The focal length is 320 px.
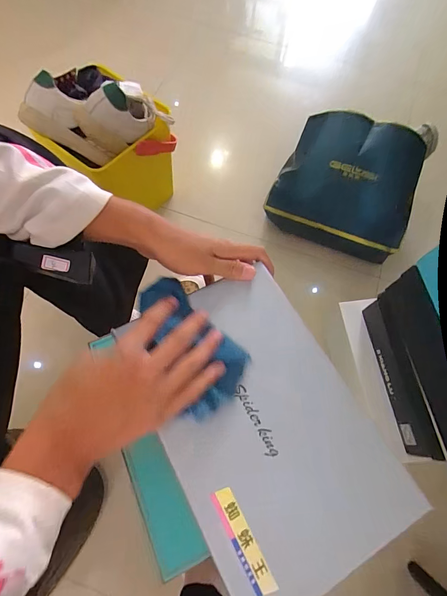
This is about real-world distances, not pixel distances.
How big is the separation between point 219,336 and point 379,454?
0.193m

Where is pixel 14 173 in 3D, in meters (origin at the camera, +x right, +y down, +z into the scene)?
(-0.182, -0.109, 0.283)

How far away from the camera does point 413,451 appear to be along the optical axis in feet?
1.795

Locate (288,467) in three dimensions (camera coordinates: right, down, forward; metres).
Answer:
(0.066, 0.173, 0.332)

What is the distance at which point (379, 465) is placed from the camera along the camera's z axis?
0.310 meters

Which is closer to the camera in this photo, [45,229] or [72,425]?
[72,425]

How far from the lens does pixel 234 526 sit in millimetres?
276

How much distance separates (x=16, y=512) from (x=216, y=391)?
169 mm

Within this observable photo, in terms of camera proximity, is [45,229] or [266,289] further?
[266,289]

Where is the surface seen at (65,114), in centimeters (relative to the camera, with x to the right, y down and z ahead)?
(-31.6, -36.7, 64.7)

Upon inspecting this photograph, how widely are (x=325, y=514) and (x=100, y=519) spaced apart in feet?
1.723

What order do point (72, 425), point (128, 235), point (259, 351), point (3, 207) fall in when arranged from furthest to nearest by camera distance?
point (259, 351), point (128, 235), point (3, 207), point (72, 425)

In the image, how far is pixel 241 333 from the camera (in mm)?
365

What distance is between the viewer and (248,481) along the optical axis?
33.1 cm

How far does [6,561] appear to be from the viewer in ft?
0.673

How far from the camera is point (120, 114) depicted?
0.605m

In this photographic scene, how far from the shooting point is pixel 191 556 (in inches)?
13.96

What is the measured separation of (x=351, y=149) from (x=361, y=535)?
0.731m

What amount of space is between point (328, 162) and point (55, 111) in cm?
59.1

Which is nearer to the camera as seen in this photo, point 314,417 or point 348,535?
point 348,535

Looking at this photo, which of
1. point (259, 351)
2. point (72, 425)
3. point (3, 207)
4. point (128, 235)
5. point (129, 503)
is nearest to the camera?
point (72, 425)

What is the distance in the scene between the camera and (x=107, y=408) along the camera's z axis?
0.263m

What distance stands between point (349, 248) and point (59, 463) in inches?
31.43
